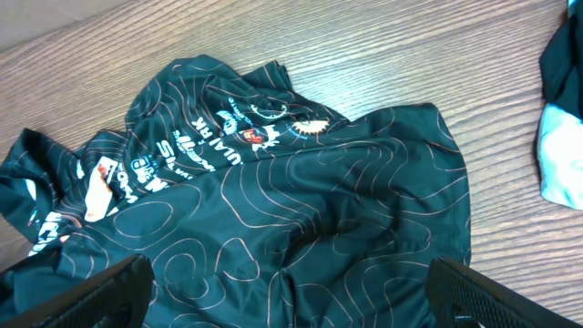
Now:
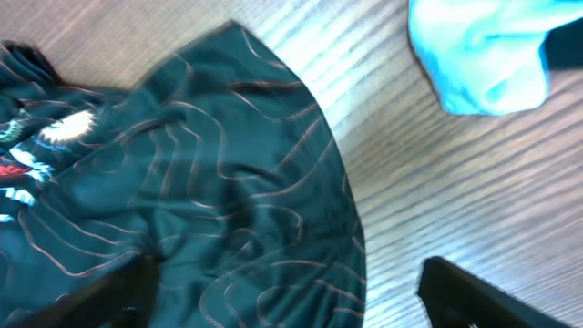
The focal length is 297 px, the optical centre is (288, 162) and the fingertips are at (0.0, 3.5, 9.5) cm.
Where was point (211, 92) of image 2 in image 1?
[407, 139]
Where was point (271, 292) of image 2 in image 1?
[397, 280]
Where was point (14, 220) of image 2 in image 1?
[216, 171]
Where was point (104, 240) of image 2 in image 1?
[289, 208]
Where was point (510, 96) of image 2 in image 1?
out of view
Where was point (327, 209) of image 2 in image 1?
[451, 234]
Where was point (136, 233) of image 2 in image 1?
[316, 210]
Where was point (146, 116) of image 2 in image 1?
[364, 138]
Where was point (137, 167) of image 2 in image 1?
[343, 166]
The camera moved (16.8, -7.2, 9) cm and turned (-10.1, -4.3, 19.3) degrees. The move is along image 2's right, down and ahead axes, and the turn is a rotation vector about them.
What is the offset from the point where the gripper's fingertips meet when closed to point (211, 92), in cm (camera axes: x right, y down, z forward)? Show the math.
Same point in image 1: (407, 139)
Lens distortion: small
With the camera's turn undone = (407, 139) rotated by (10.1, 4.3, -19.3) degrees = (414, 39)
Disparity in x = 414 - 211 = 203 px
Pixels from centre = 414 - 288 = 126 px
Depth = (focal length * move right - pixels from centre * move ahead) / disparity = (297 * 16.8 - 126 * 9) / 203 = (4989.6 - 1134) / 203 = 3855.6 / 203 = 19.0 cm
Right of the camera = (x - centre x) * depth / focal length = (211 - 288) * 19.0 / 297 = -4.9 cm
Down from the camera = (y - centre y) * depth / focal length = (92 - 162) * 19.0 / 297 = -4.5 cm
Offset = (right, down, depth) - fingertips = (-4.9, -4.5, 19.0) - (0.0, 3.5, 9.5) = (-4.9, -8.0, 9.5) cm
Between the fingers? no
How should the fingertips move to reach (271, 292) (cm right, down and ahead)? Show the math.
Same point in image 1: (397, 280)
Lens distortion: small
With the camera's turn undone = (397, 280) rotated by (10.1, 4.3, -19.3) degrees = (442, 182)
Disparity in x = 442 - 271 = 171 px
Pixels from centre = 442 - 288 = 154 px
Depth = (focal length * move right - pixels from centre * move ahead) / disparity = (297 * 16.8 - 154 * 9) / 171 = (4989.6 - 1386) / 171 = 3603.6 / 171 = 21.1 cm
Right of the camera = (x - centre x) * depth / focal length = (271 - 288) * 21.1 / 297 = -1.2 cm
Down from the camera = (y - centre y) * depth / focal length = (292 - 162) * 21.1 / 297 = 9.2 cm
Offset = (right, down, depth) - fingertips = (-1.2, 9.2, 21.1) - (0.0, 3.5, 9.5) = (-1.2, 5.7, 11.6) cm
Between the fingers? no
